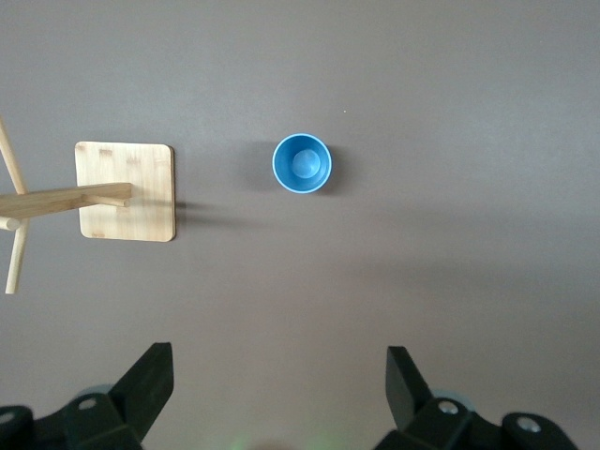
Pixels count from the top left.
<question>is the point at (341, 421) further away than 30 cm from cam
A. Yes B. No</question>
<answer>A</answer>
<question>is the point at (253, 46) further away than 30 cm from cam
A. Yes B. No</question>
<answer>A</answer>
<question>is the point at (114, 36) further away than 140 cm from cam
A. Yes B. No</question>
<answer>B</answer>
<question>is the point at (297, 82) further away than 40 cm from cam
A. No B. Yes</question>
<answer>B</answer>
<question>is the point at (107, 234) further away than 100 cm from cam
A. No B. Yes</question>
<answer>A</answer>
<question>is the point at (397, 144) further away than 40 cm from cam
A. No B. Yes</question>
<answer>B</answer>
